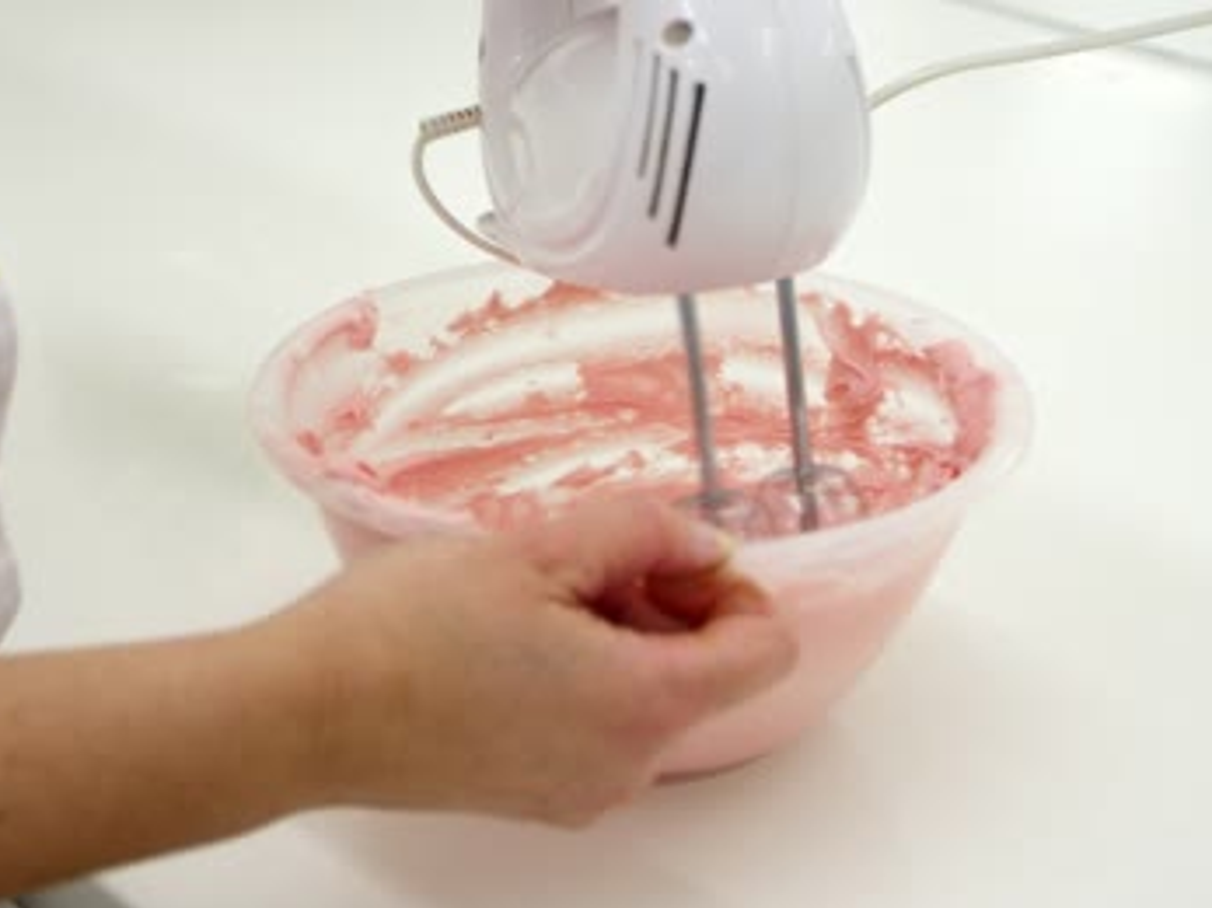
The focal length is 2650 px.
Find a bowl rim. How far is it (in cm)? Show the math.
Position in the image: (459, 522)
Endpoints: (249, 410), (1032, 424)
Size in the image = √((1032 - 249)² + (424 - 410)²) = 783 px
True size ≈ 25.3 cm
Distance = focal length · true size / size in the image = 2650 · 25.3 / 783 = 85.6 cm
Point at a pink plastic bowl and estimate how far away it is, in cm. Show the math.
Position in the image: (798, 567)
Endpoints: (260, 378), (930, 567)
Size in the image = √((930 - 260)² + (567 - 378)²) = 696 px
True size ≈ 22.2 cm
Distance = focal length · true size / size in the image = 2650 · 22.2 / 696 = 84.5 cm
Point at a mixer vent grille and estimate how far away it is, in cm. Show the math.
Position in the image: (668, 148)
Endpoints: (668, 246), (672, 68)
Size in the image = √((672 - 668)² + (246 - 68)²) = 178 px
True size ≈ 5.1 cm
Distance = focal length · true size / size in the image = 2650 · 5.1 / 178 = 75.9 cm
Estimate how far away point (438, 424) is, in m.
1.044
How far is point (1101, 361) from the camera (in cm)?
112.9
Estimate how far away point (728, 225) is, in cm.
77.1
